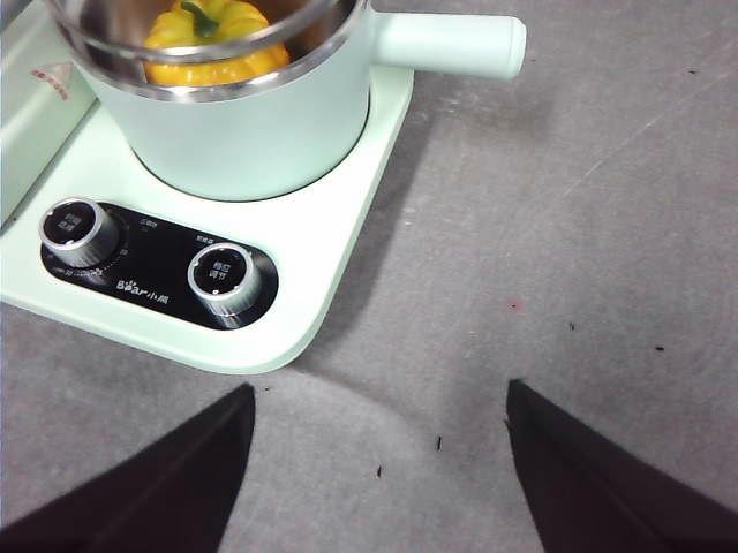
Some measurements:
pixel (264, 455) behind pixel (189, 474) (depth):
20.5 cm.
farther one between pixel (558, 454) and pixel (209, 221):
Pixel (209, 221).
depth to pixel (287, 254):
28.8 cm.
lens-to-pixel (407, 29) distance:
27.4 cm.
